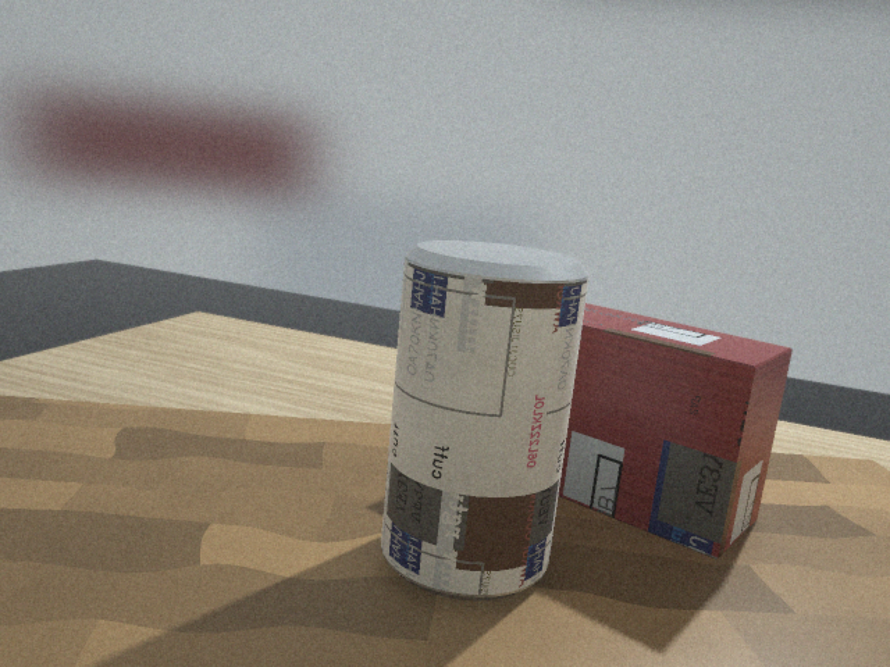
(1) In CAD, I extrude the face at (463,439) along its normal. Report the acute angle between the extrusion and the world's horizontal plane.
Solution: Roughly 0 degrees.
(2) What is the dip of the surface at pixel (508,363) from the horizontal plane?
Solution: Roughly 90 degrees.
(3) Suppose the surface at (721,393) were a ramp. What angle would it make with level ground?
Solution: Roughly 90 degrees.
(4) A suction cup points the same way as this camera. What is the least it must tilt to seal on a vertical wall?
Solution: Roughly 13 degrees.
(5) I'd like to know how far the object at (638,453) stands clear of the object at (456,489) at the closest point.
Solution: Roughly 5 cm.
